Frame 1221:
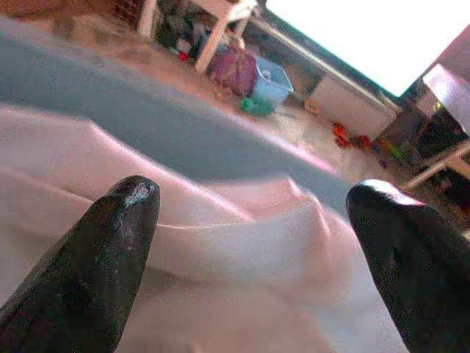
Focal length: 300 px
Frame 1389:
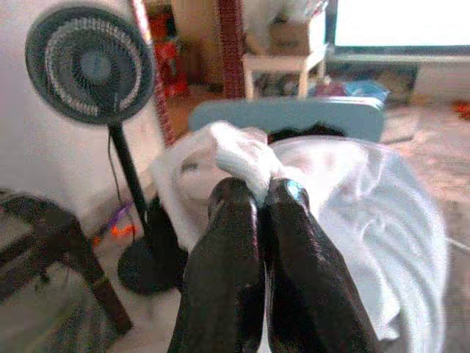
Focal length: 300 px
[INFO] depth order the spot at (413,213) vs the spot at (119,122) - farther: the spot at (119,122)
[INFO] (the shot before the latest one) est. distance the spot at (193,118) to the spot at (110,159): 127 mm
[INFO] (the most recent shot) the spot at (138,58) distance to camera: 673 mm
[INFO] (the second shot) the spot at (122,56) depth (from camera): 666 mm
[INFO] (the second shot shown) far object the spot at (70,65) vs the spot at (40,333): the spot at (40,333)
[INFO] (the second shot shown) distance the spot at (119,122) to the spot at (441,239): 647 mm
